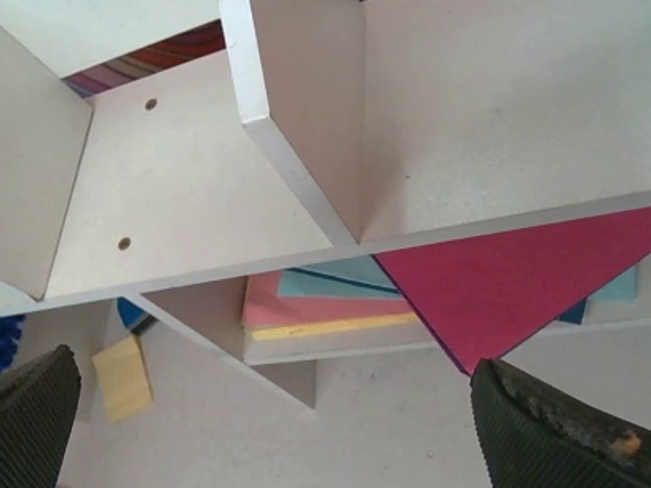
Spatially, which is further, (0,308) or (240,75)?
(0,308)

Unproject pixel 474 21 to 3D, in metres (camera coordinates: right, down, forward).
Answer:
(0.069, -0.103, 0.307)

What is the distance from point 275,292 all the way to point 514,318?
155 mm

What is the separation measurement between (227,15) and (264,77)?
0.023 meters

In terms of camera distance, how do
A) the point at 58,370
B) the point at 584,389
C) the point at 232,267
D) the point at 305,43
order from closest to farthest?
the point at 58,370, the point at 305,43, the point at 232,267, the point at 584,389

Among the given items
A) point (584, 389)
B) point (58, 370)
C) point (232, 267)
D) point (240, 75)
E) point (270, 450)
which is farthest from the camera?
point (270, 450)

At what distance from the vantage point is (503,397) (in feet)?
0.436

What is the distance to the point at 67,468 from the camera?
1.922ft

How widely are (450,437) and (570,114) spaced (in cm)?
28.2

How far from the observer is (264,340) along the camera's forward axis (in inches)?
16.55

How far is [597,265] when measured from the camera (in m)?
0.348

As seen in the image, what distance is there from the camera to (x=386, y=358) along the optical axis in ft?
1.697

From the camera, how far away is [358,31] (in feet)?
1.049

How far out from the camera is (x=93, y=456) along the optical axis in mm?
580

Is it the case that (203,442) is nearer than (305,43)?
No

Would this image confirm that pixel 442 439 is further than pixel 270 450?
No

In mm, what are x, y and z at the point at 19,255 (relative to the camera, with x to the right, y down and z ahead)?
(-166, 6, 331)

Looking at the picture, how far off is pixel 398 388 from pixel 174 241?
25.4cm

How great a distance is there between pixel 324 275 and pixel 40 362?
293mm

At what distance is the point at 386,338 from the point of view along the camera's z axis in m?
0.390

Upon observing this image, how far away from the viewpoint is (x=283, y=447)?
1.681ft

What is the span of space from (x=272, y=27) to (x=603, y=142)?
13.4cm

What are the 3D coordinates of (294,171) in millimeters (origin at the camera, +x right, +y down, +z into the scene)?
(-11, -26, 228)
